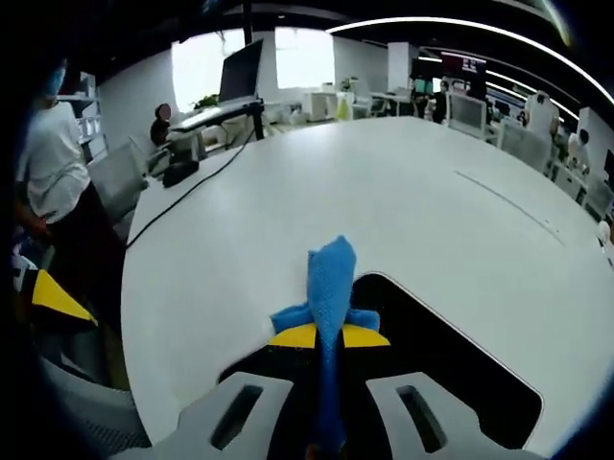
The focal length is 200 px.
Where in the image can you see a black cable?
(181, 196)

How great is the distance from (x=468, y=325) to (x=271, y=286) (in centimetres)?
17.2

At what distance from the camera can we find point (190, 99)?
2572 mm

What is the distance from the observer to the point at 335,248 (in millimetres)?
133

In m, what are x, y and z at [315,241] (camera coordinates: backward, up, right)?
(-0.205, -0.006, -0.003)

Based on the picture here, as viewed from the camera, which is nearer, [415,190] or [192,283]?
[192,283]

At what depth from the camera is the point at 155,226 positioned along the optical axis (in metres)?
0.246

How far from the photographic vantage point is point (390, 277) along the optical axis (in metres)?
0.160

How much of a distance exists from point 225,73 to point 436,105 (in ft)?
12.170

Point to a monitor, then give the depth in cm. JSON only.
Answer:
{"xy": [239, 71], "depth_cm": 52.7}

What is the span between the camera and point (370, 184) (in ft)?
0.944

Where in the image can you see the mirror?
[441,363]

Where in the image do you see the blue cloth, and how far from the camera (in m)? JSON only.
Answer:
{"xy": [333, 272], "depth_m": 0.119}

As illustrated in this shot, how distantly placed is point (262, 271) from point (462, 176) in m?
0.395

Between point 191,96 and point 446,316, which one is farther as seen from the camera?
point 191,96

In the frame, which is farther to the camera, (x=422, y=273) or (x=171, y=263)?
(x=171, y=263)

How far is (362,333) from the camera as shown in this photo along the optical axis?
9.2 cm

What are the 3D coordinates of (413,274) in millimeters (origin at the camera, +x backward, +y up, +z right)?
(-166, -35, 85)

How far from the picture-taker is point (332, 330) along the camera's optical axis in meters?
0.096

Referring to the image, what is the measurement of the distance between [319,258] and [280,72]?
197.53 inches

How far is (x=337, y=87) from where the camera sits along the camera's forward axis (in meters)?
3.323

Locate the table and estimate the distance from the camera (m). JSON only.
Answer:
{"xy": [404, 193], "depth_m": 0.267}
